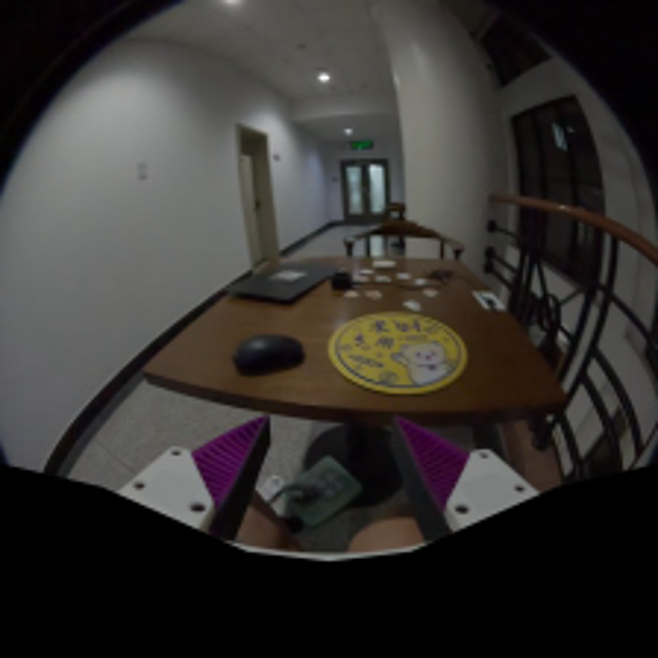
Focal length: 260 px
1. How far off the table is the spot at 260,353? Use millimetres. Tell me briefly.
It's 26mm up.
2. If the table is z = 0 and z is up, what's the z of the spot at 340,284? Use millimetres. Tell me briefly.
It's 16mm up.
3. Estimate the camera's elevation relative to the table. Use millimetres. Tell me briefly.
It's 225mm up.
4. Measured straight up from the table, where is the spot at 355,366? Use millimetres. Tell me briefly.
Its height is 0mm.
